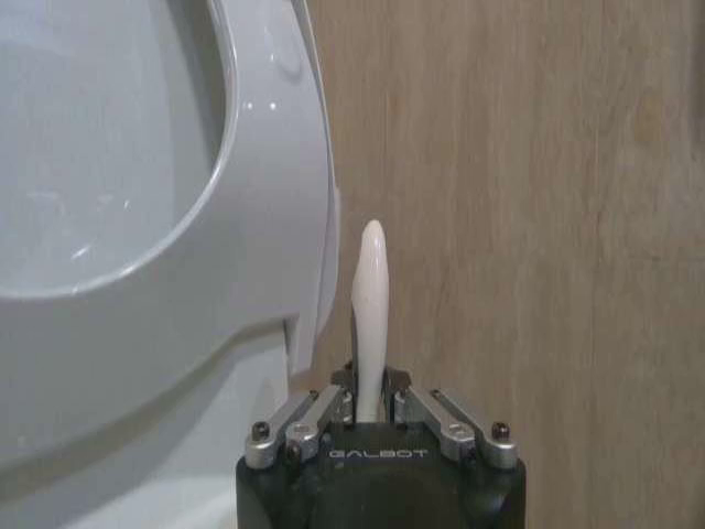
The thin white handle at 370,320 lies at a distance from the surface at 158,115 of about 18 cm.
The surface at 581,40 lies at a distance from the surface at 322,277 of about 40 cm.
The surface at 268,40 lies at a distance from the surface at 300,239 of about 11 cm.
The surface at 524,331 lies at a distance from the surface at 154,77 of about 46 cm.
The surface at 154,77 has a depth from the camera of 25 cm.
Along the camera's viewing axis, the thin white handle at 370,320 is 21 cm out.
